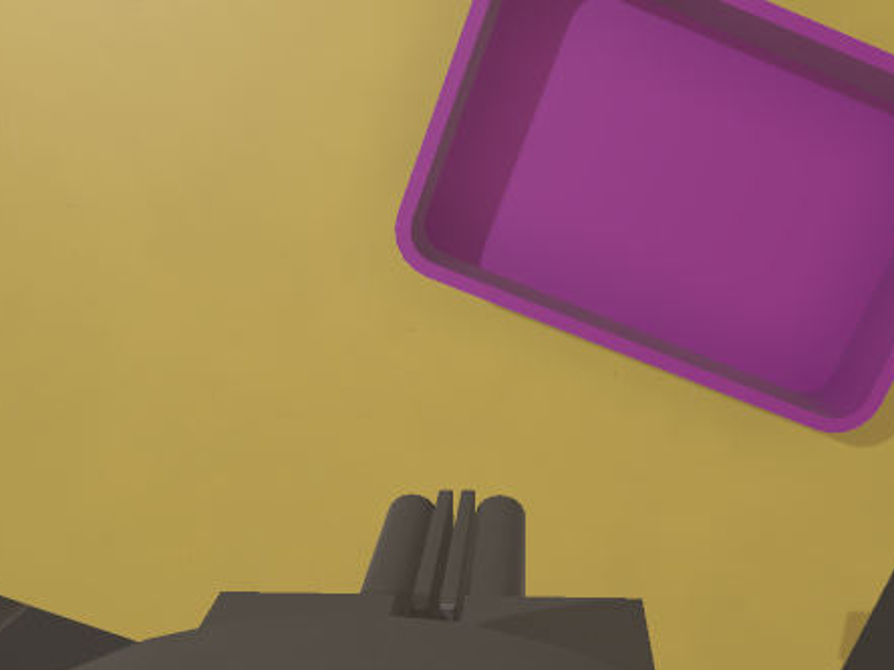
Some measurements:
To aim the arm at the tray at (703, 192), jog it 8.3 centimetres right and 0.4 centimetres up.
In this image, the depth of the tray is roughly 36.8 centimetres.
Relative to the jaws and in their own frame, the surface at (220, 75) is 13.5 centimetres left, 5.3 centimetres up and 29.7 centimetres forward.
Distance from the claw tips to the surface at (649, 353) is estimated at 25.0 centimetres.
